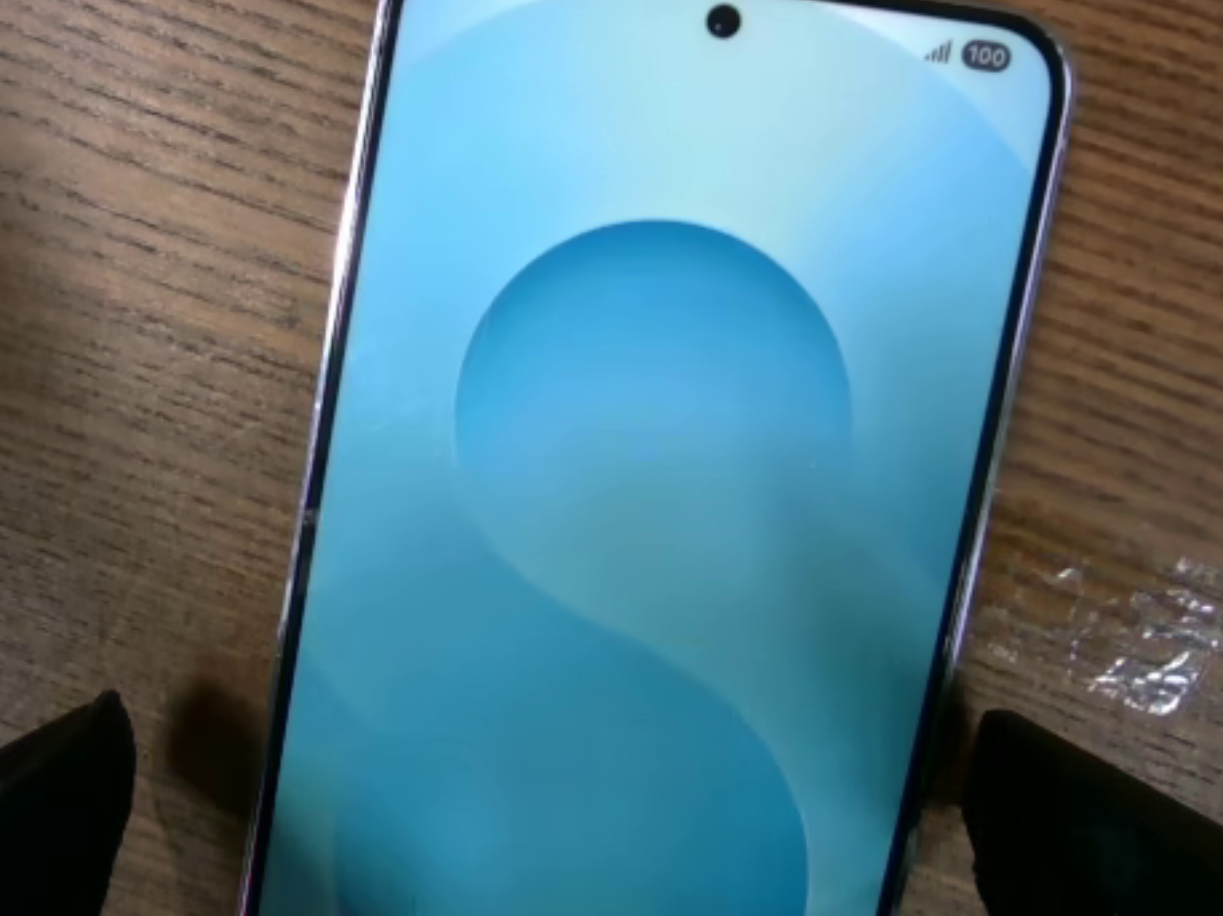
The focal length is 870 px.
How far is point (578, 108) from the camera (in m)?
0.09
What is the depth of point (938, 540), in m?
0.09
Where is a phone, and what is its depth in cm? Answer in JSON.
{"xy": [703, 182], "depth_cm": 9.1}
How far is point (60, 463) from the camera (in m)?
0.10
